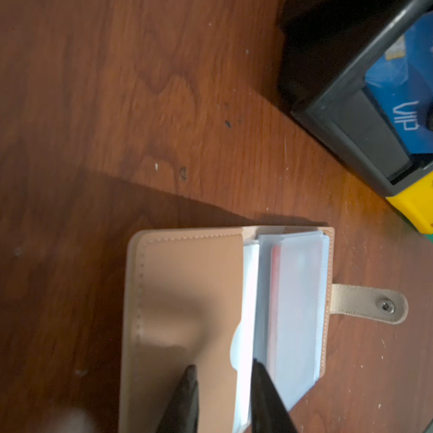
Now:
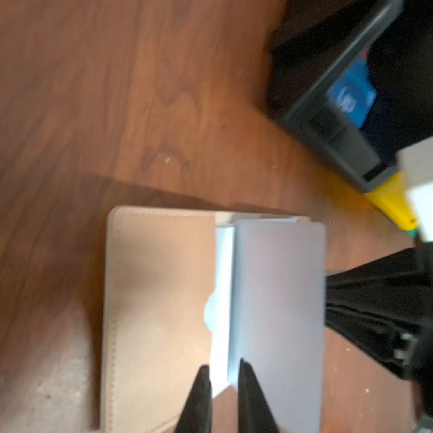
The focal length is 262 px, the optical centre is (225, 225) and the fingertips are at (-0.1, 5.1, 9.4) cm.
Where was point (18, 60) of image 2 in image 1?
out of view
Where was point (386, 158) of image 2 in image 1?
[416, 159]
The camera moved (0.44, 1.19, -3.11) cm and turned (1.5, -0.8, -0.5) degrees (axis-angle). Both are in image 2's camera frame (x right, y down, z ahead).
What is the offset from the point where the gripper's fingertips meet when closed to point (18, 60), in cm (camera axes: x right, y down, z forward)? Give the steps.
In image 1: out of view, so can't triangulate
Depth by eye ≈ 9.7 cm
Right of the camera ≈ -7.7 cm
Down from the camera ≈ -5.7 cm
Offset = (right, down, depth) - fingertips = (-7.7, -5.7, 9.7) - (-0.1, 5.1, 9.4) = (-7.6, -10.8, 0.3) cm
Would the fingertips close on that exact spot? no
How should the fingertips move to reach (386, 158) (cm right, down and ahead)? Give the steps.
In image 1: (416, 159)
Lens distortion: small
With the camera's turn undone = (416, 159) rotated by (-1.5, 0.8, 0.5) degrees = (421, 167)
Disparity in x = 421 - 386 = 35 px
Pixels from centre = 421 - 225 = 196 px
Depth = (focal length * move right - pixels from centre * move ahead) / disparity = (262 * 0.44 - 196 * (-3.11)) / 35 = (115.28 - (-609.56)) / 35 = 724.84 / 35 = 20.7 cm
Right of the camera ≈ 12.7 cm
Down from the camera ≈ -5.0 cm
Offset = (right, down, depth) - fingertips = (12.7, -5.0, 20.7) - (-0.1, 5.1, 9.4) = (12.8, -10.1, 11.3) cm
Would the fingertips close on that exact spot? no
